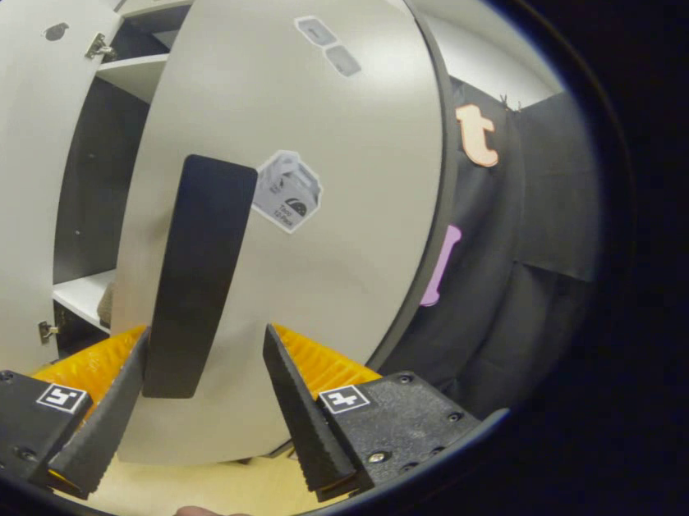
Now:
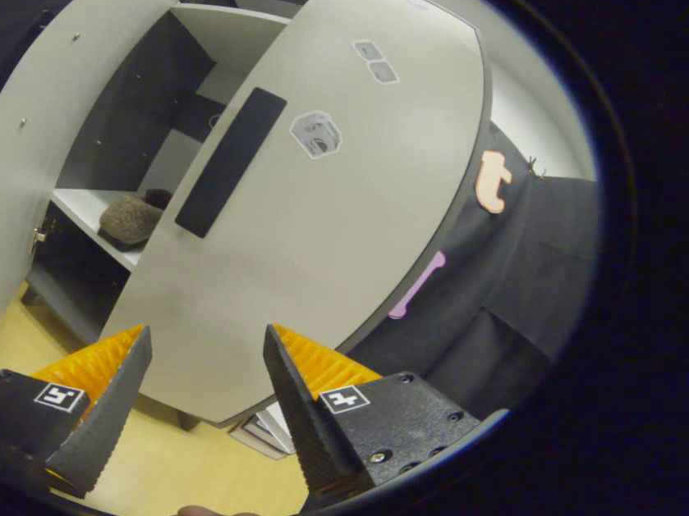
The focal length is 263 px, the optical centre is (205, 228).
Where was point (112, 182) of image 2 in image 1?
[102, 263]
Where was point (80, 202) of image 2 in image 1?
[80, 293]
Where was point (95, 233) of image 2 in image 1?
[98, 323]
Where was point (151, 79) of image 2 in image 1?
[105, 154]
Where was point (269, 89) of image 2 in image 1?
[206, 155]
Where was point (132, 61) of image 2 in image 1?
[78, 144]
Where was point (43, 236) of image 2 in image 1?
[56, 329]
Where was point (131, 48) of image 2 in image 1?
[71, 131]
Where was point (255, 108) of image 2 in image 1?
[195, 189]
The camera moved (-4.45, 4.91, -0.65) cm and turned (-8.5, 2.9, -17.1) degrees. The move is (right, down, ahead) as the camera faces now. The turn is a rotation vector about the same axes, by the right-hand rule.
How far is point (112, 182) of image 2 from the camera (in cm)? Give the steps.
Match in image 1: (102, 263)
Lens distortion: too large to triangulate
Depth by eye ≈ 55.9 cm
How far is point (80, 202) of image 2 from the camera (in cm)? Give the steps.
Match in image 1: (80, 293)
Lens distortion: too large to triangulate
Depth by eye ≈ 43.7 cm
